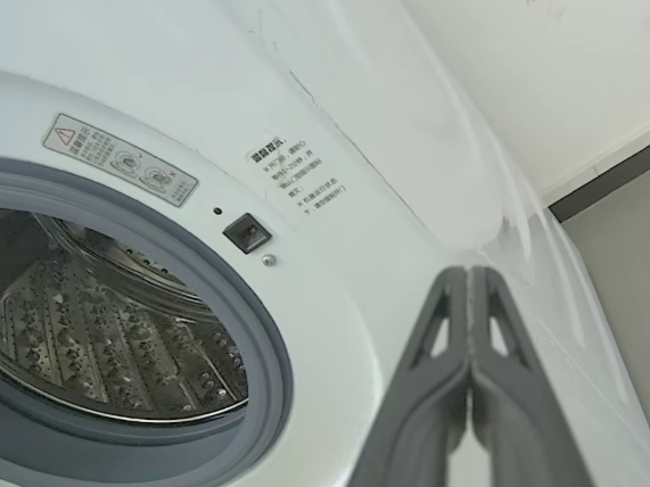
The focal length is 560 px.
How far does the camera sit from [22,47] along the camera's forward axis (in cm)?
32.0

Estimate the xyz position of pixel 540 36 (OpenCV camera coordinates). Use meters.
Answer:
(0.327, -0.323, 0.827)

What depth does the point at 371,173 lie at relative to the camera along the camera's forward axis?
32.8cm

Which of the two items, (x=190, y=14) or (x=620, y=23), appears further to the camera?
(x=620, y=23)

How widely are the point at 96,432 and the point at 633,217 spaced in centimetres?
79.7

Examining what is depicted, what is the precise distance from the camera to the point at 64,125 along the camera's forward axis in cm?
36.4

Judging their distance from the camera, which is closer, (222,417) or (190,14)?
(190,14)

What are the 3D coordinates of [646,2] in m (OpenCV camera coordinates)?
(0.474, -0.366, 0.764)

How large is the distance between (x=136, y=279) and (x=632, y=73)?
2.733ft

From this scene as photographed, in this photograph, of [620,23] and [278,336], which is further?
[620,23]

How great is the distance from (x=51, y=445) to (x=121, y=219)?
316 mm

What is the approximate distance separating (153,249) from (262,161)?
111mm

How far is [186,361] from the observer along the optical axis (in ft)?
2.823

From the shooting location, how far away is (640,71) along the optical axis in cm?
81.6

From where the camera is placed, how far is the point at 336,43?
0.403 metres

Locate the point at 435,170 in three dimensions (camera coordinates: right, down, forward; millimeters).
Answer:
(84, -57, 430)

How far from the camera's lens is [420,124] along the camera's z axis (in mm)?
472

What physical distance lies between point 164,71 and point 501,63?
682 millimetres

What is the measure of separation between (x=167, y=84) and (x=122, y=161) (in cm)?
7.4

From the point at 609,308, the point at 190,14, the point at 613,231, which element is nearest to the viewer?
the point at 190,14

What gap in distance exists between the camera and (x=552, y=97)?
0.869 meters

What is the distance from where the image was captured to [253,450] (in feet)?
1.637

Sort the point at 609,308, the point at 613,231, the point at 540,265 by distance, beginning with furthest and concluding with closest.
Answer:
the point at 613,231 > the point at 609,308 > the point at 540,265
